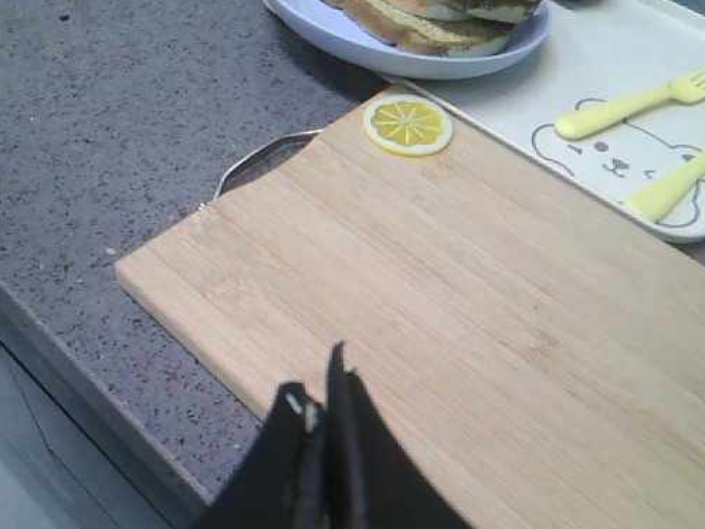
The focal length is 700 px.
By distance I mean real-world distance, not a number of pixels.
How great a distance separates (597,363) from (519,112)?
0.213 metres

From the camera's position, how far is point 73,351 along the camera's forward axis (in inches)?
13.33

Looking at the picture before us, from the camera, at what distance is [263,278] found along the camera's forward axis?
0.362 metres

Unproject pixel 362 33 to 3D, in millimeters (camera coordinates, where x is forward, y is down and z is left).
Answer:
(510, -170, -7)

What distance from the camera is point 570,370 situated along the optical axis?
351mm

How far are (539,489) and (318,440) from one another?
244 millimetres

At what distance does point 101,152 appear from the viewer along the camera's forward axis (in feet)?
1.398

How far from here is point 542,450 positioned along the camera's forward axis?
0.322 meters

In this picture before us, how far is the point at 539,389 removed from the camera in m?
0.342

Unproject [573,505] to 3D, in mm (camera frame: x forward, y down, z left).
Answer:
(308, 102, -93)

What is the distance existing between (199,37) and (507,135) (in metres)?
0.238

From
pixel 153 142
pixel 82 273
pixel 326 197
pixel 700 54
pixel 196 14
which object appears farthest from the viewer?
pixel 700 54

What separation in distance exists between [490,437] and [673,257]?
0.553ft

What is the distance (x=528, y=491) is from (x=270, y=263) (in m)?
0.164

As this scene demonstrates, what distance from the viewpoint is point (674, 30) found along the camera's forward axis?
1.959ft

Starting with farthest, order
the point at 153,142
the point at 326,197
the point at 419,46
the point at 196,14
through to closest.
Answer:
the point at 196,14 → the point at 419,46 → the point at 153,142 → the point at 326,197

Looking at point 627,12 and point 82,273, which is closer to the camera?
point 82,273

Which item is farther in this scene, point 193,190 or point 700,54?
point 700,54

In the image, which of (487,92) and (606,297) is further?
(487,92)

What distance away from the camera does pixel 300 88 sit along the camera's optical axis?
1.616 feet

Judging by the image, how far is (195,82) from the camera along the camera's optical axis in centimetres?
48.1

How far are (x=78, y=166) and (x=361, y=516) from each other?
39.0cm

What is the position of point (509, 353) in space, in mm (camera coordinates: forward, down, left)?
(353, 44, -77)
